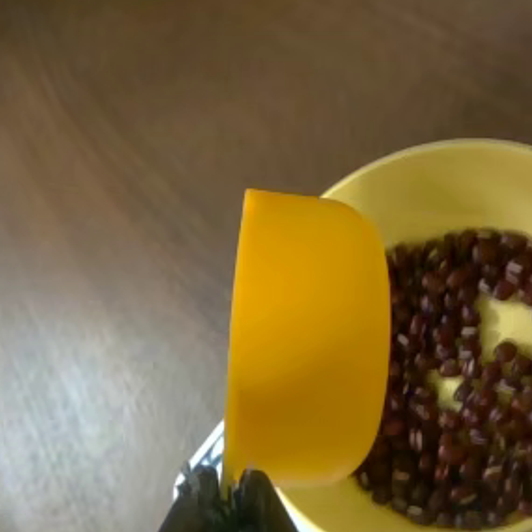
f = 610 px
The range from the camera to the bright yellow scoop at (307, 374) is 10.8 cm.
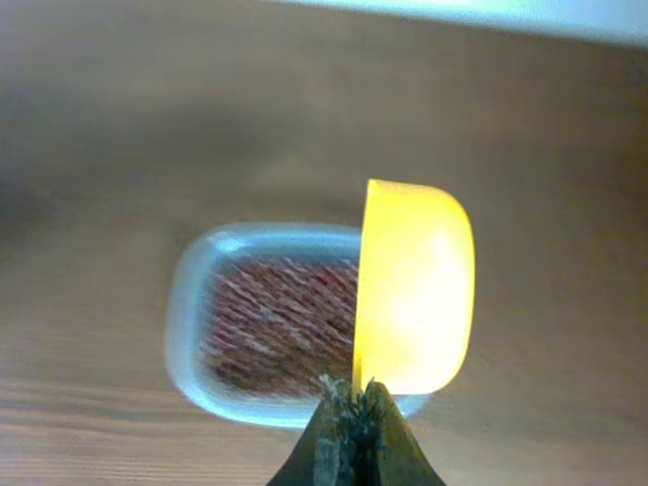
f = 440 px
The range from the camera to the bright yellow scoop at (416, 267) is 11.1 cm.
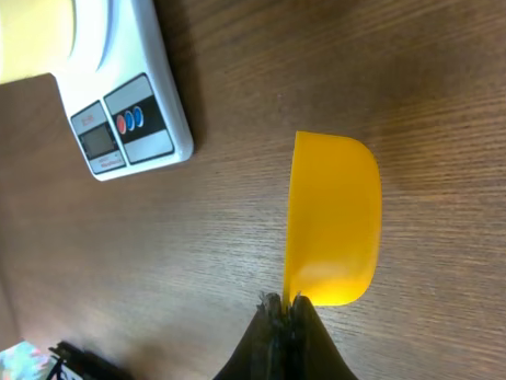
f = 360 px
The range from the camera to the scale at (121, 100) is 25.9 cm.
